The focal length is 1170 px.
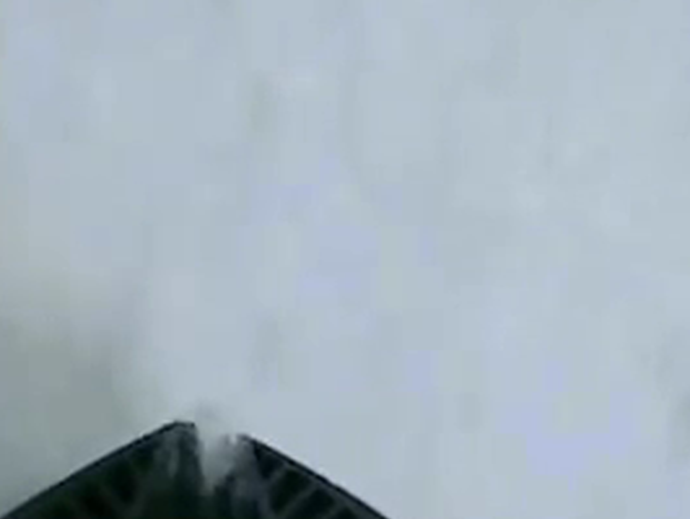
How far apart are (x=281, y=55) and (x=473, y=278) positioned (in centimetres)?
4.1

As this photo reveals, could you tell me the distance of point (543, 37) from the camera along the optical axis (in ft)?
0.569

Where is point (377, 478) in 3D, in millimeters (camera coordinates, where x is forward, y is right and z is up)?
(160, 4, -30)

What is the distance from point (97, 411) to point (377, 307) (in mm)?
41

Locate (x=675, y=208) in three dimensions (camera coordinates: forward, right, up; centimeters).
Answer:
(17.9, 4.9, 0.8)

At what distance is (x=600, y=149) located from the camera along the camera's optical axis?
175 mm

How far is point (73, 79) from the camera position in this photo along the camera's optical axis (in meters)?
0.149

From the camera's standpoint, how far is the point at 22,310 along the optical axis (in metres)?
0.145

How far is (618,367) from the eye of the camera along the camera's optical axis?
17.4 cm

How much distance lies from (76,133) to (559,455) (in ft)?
0.267

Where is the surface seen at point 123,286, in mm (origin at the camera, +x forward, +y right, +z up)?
(149, -29, -4)

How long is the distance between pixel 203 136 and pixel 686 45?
77 mm

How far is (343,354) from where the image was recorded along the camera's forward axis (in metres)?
0.159

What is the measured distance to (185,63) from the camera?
154mm

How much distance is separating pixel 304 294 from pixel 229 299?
0.035 ft

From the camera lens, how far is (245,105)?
0.515 feet

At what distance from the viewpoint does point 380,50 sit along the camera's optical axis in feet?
0.539

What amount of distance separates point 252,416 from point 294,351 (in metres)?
0.010
